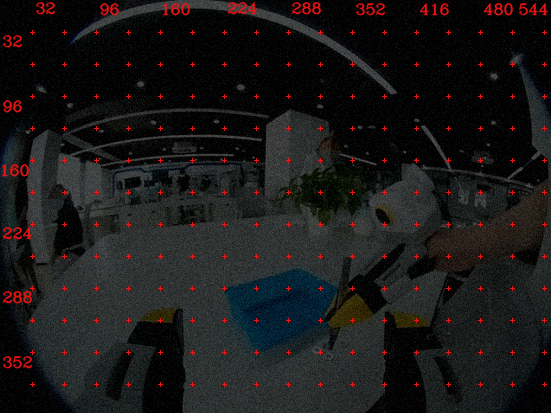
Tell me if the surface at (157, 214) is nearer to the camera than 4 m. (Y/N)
Y
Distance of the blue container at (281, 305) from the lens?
0.33 m
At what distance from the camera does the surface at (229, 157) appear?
4.89 m
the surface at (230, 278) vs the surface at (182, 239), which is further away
The surface at (182, 239)
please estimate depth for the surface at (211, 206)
2.70 m
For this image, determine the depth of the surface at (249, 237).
0.78 m
